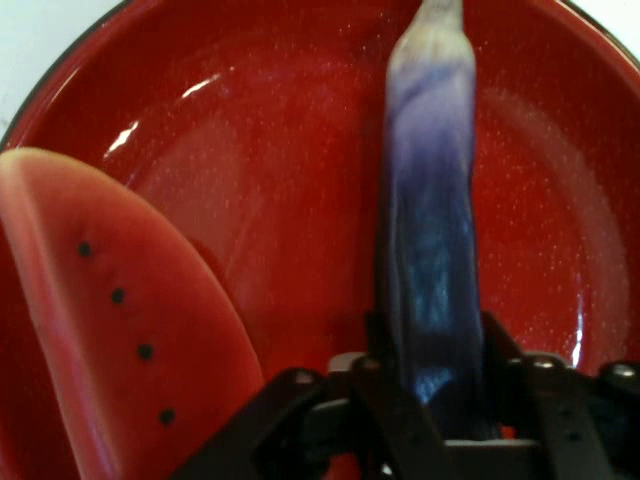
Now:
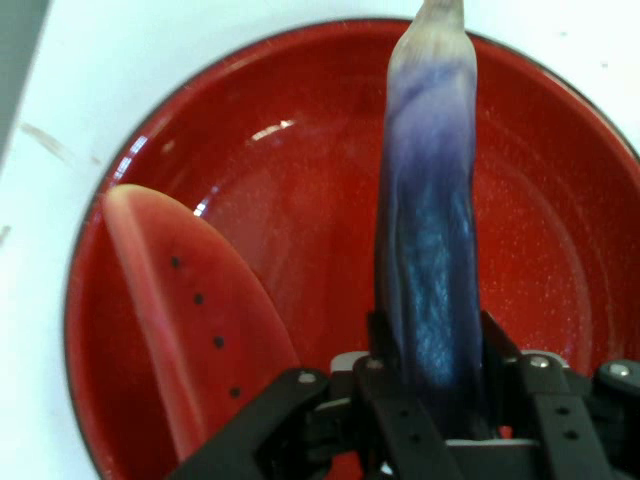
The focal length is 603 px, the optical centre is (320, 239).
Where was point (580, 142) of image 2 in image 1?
[593, 82]
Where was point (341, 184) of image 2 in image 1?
[305, 142]
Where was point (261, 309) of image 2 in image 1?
[208, 300]
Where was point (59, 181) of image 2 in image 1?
out of view
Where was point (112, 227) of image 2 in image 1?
[1, 206]
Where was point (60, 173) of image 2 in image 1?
out of view
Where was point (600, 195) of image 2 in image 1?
[617, 146]
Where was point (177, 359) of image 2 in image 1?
[88, 378]
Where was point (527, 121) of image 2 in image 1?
[528, 57]
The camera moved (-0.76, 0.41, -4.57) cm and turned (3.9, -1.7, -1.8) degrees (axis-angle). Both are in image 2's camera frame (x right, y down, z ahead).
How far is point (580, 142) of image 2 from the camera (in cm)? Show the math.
In image 1: (593, 82)
Lens distortion: small
Corrected for the turn = (593, 82) rotated by (-3.9, 1.7, 1.8) degrees = (615, 132)
Parallax in x = 615 - 580 = 35 px
Pixels from centre = 615 - 320 = 295 px
Depth = (focal length × move right - pixels from centre × move ahead) / parallax = (603 × (-0.76) - 295 × (-4.57)) / 35 = (-458.28 - (-1348.15)) / 35 = 889.87 / 35 = 25.4 cm
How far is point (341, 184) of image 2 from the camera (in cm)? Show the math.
In image 1: (305, 142)
Lens distortion: small
Corrected for the turn = (305, 142) rotated by (-3.9, 1.7, 1.8) degrees = (325, 184)
Parallax in x = 325 - 341 = -16 px
Pixels from centre = 325 - 320 = 5 px
Depth = (focal length × move right - pixels from centre × move ahead) / parallax = (603 × (-0.76) - 5 × (-4.57)) / (-16) = (-458.28 - (-22.85)) / (-16) = -435.43 / (-16) = 27.2 cm
